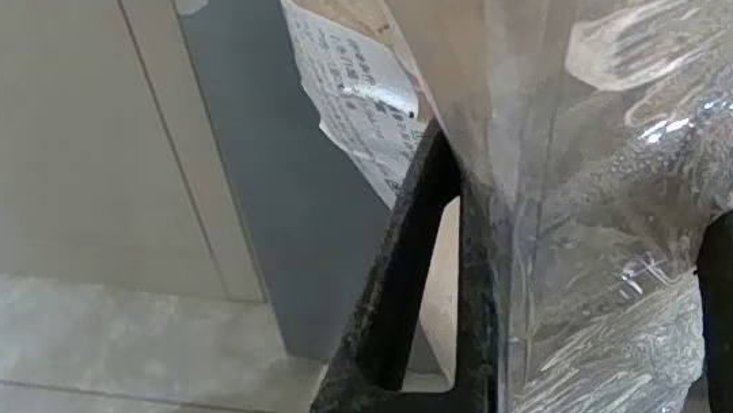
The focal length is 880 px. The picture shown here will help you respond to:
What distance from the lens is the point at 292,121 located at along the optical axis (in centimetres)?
76.5

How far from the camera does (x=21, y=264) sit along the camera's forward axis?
1.223 metres

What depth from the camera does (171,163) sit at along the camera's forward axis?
3.249 ft

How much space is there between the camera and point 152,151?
983 millimetres

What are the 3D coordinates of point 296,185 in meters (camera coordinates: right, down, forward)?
(-0.061, -0.022, 0.840)

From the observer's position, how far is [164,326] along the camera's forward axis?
1.190 m

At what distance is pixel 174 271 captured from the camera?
1.171 meters

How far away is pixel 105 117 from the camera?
949 mm

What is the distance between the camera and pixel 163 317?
1198 millimetres

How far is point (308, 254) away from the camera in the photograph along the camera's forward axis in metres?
0.936
